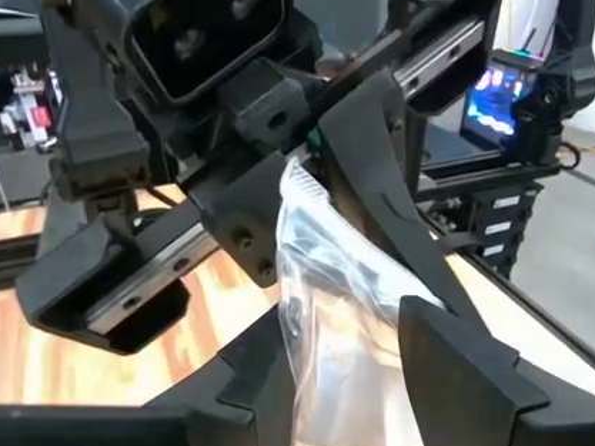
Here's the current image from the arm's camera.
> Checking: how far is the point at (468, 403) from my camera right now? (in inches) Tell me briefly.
2.7 in.
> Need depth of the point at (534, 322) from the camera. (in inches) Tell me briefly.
Roughly 17.2 in.
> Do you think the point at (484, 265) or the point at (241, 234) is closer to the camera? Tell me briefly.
The point at (241, 234) is closer.
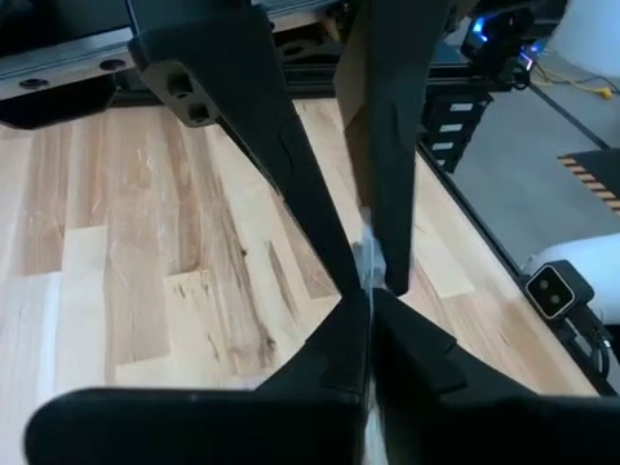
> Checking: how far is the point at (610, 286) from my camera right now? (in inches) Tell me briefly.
25.0 in.
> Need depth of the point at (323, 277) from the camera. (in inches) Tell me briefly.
Roughly 16.8 in.
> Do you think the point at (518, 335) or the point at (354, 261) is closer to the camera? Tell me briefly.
The point at (354, 261) is closer.
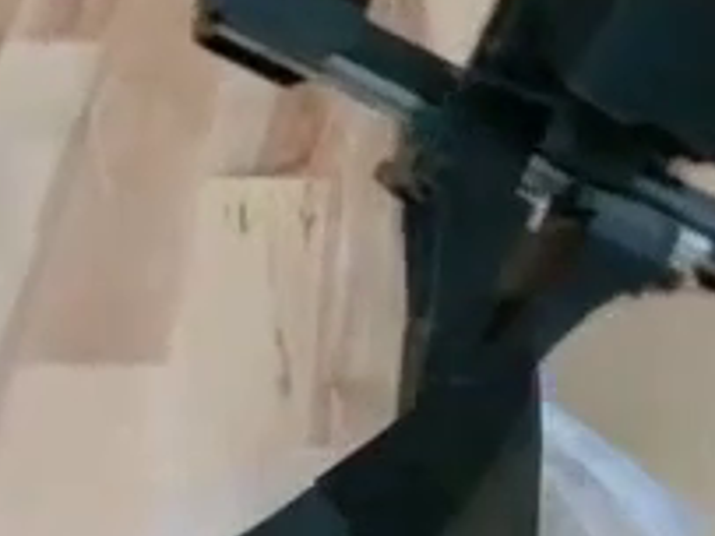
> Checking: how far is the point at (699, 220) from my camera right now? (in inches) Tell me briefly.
10.8 in.
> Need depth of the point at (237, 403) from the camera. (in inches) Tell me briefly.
Roughly 14.0 in.
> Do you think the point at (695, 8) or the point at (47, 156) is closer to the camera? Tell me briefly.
The point at (695, 8) is closer.
